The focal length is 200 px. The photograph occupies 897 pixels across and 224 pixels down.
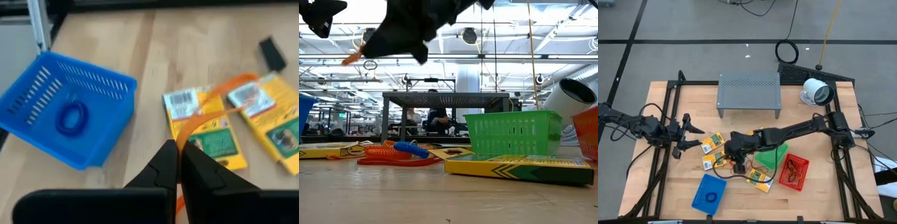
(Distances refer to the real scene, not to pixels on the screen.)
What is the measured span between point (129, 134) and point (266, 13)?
0.297 metres

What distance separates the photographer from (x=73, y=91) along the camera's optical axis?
1.003 feet

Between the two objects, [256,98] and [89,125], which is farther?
[89,125]

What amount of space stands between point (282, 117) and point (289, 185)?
0.073 metres

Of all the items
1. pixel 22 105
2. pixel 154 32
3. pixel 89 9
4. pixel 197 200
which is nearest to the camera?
pixel 197 200

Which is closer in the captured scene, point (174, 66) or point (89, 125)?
point (89, 125)

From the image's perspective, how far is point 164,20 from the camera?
13.95 inches

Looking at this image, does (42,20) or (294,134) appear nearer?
(294,134)

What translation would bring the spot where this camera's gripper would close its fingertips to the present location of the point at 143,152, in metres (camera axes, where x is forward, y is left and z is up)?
(0.136, 0.022, -0.030)

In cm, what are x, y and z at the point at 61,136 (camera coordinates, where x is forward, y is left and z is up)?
(27.2, 11.8, -3.3)

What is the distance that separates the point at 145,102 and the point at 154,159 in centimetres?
20.2

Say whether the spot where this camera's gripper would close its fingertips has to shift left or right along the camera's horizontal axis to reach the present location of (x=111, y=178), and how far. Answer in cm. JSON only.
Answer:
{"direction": "left", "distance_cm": 6.0}

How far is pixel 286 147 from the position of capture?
8.16 inches

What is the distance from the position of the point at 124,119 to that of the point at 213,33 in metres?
0.205

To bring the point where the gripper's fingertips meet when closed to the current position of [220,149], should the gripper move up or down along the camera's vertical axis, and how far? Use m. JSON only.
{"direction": "down", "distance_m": 0.023}

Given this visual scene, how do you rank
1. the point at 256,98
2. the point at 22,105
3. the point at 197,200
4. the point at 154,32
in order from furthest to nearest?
the point at 154,32 > the point at 22,105 > the point at 256,98 > the point at 197,200

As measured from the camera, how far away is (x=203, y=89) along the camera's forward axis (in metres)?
0.261

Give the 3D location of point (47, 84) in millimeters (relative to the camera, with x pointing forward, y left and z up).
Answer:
(291, 146, 39)

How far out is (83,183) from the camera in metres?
0.239

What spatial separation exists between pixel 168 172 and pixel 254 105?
21.0 cm

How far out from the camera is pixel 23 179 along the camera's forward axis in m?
0.253

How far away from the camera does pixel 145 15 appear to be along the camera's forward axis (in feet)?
1.209

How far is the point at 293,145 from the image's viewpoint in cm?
20.7

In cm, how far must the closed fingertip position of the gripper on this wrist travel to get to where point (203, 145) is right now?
12.5

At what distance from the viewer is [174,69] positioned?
0.298 metres

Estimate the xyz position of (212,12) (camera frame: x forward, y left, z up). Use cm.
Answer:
(34.3, -11.0, 17.2)

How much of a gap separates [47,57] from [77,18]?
163mm
